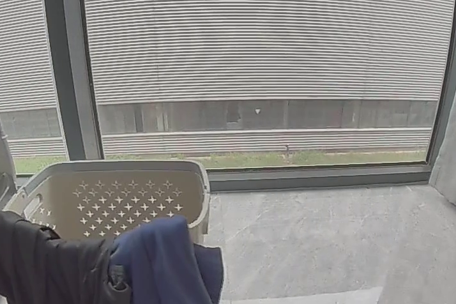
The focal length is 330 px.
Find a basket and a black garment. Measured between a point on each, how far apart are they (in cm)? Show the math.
Basket: pixel (83, 200), depth ≈ 75.9 cm
Black garment: pixel (49, 279), depth ≈ 50.4 cm
Gap across the image ≈ 10.5 cm
Depth gap = 75.9 − 50.4 = 25.5 cm
Total distance = √(gap across the image² + depth gap²) = √(10.5² + 25.5²) = 27.6 cm
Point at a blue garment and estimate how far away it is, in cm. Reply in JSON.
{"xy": [173, 275], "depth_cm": 48.6}
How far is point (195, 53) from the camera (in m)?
1.139
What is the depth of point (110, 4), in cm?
105.5
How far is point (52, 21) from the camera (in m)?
0.919
